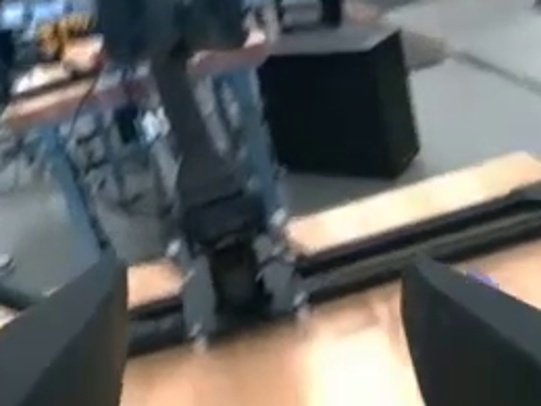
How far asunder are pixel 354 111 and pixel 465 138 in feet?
2.00

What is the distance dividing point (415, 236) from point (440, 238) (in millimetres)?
26

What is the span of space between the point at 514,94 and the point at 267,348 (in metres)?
2.93

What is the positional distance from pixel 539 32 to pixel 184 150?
3829 millimetres

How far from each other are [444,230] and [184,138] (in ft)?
0.99

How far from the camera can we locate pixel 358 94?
2.59 metres

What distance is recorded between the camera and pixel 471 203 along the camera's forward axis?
0.78m

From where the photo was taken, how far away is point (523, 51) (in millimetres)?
3779

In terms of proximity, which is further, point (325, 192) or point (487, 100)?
point (487, 100)

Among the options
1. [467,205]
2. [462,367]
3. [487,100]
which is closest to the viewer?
[462,367]

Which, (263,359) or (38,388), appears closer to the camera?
(38,388)

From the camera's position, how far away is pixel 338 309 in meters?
0.70

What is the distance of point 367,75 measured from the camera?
2.53 metres

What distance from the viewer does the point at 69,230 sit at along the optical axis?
2.86m

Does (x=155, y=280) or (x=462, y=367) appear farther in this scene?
(x=155, y=280)

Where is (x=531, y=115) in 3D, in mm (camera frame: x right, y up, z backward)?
(1134, 386, -3024)

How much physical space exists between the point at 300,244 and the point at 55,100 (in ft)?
4.09

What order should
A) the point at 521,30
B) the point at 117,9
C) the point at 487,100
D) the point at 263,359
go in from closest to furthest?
the point at 117,9 < the point at 263,359 < the point at 487,100 < the point at 521,30

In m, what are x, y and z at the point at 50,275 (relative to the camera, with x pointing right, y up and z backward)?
(-0.840, -0.277, -2.527)

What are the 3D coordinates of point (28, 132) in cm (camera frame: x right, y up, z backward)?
(-67.5, 19.7, -181.5)

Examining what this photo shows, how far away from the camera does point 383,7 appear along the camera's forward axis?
17.208 feet

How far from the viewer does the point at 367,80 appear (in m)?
2.54

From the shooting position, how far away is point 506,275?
68.3 centimetres
